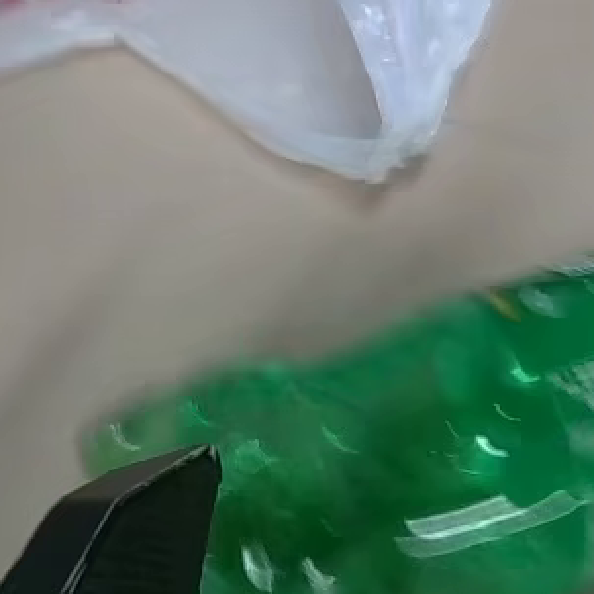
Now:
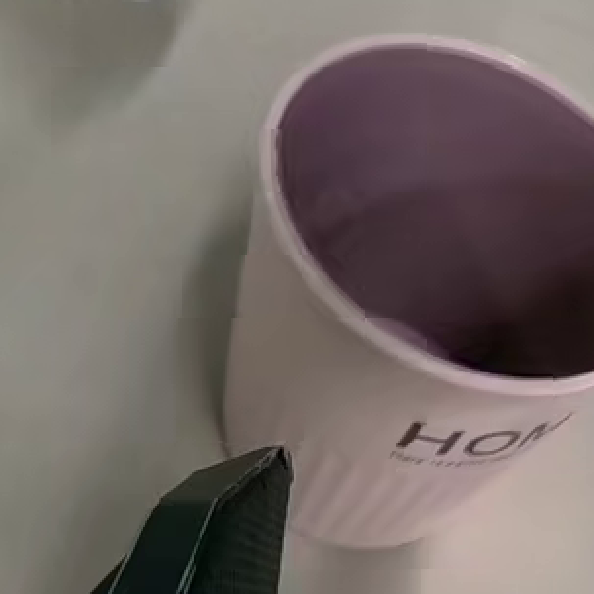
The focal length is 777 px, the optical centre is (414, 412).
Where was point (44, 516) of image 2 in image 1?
out of view
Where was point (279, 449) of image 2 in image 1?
on the gripper
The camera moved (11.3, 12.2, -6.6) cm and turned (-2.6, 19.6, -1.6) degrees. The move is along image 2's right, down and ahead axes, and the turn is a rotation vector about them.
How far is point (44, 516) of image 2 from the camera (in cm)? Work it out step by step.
Same point in image 1: out of view, so can't triangulate
Estimated depth ≈ 17.7 cm
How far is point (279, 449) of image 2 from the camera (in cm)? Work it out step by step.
Same point in image 1: it moves with the camera, so can't triangulate
Estimated depth ≈ 10.3 cm
